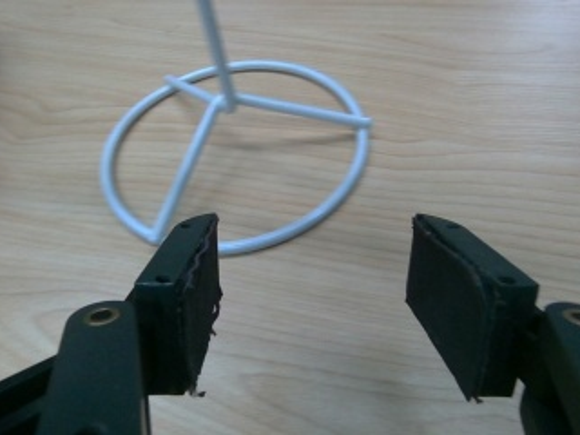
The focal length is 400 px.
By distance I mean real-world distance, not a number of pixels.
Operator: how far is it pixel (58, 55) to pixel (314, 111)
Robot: ~0.21 metres
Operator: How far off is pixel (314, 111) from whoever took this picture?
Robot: ~0.20 metres
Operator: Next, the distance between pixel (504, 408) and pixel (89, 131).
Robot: ~0.23 metres
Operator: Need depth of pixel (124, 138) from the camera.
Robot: ~0.21 metres
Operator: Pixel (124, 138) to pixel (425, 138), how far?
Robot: ~0.16 metres
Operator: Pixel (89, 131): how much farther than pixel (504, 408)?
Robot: ~0.10 metres
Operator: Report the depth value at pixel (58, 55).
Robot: ~0.28 metres
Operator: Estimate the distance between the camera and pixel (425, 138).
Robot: ~0.20 metres
